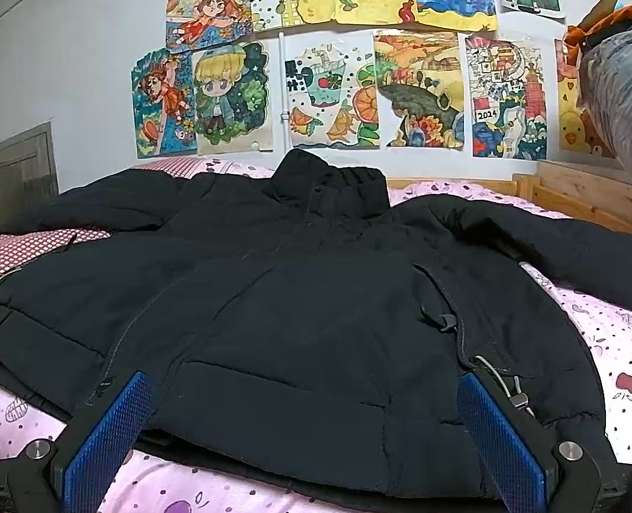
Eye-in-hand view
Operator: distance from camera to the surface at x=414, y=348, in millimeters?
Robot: Maybe 185 mm.
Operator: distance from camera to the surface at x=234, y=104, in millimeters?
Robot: Maybe 1042 mm.
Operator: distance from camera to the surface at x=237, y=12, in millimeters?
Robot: Maybe 940 mm.
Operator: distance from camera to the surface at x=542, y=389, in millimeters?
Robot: Maybe 167 mm.
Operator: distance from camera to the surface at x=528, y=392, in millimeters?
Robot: Maybe 168 mm.
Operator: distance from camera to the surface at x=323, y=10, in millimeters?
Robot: Maybe 898 mm.
